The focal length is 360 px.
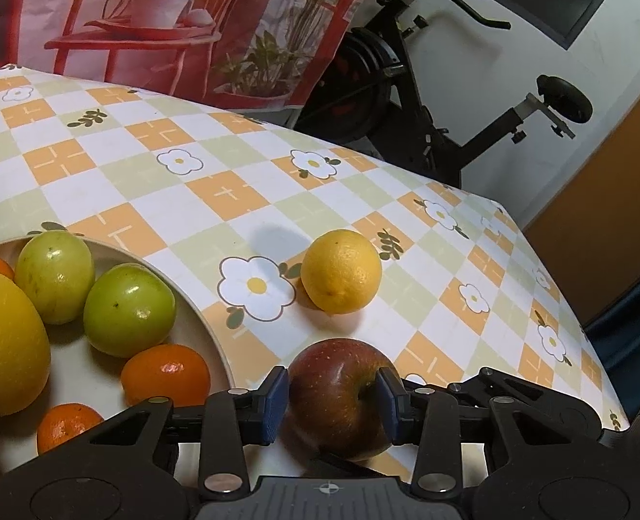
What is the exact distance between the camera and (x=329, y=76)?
1280mm

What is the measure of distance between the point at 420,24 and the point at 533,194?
0.792 metres

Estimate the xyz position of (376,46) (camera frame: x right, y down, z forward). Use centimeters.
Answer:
(19.8, -77.6, 114.1)

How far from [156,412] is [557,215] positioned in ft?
3.111

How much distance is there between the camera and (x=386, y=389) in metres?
0.120

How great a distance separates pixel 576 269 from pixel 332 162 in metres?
0.737

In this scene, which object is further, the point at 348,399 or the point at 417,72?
the point at 417,72

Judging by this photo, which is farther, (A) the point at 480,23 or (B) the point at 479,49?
(B) the point at 479,49

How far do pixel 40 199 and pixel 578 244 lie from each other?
1.011m

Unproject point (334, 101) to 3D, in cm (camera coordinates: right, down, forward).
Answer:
(5.4, -61.5, 131.1)

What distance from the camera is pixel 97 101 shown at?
12.61 inches

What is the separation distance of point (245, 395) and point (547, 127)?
1488 mm

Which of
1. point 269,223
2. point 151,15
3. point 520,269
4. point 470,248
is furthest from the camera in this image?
point 151,15

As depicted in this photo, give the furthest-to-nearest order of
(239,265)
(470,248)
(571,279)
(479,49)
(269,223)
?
(479,49), (571,279), (470,248), (269,223), (239,265)

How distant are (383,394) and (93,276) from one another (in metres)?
0.149

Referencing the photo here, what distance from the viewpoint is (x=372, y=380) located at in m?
0.147

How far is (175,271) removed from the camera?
225 millimetres

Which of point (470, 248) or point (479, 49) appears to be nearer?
point (470, 248)

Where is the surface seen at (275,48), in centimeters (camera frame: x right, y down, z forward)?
(-13.6, -64.3, 96.3)

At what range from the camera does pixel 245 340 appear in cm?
21.4

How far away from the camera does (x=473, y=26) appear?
1.149 metres

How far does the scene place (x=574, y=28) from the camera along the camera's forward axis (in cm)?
93.6

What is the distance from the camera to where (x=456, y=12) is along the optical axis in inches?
45.66
